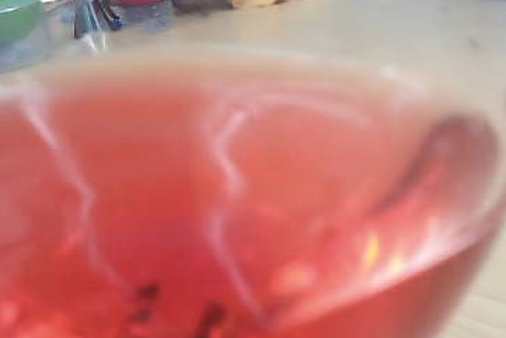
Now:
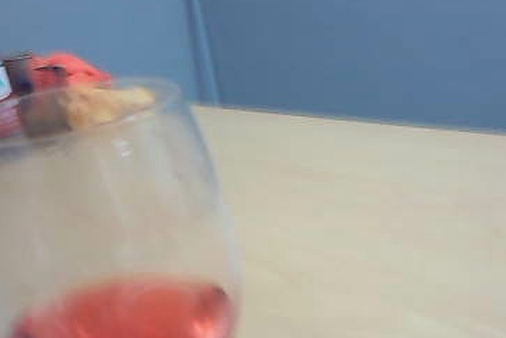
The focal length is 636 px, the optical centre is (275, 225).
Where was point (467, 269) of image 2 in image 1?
out of view
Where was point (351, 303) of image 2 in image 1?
out of view
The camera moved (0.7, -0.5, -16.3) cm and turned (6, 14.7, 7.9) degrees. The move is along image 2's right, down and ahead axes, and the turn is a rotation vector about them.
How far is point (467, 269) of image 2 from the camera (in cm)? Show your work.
In image 1: out of view, so can't triangulate
Depth ≈ 45.4 cm
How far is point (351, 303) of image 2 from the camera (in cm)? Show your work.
In image 1: out of view, so can't triangulate
Depth ≈ 43.6 cm
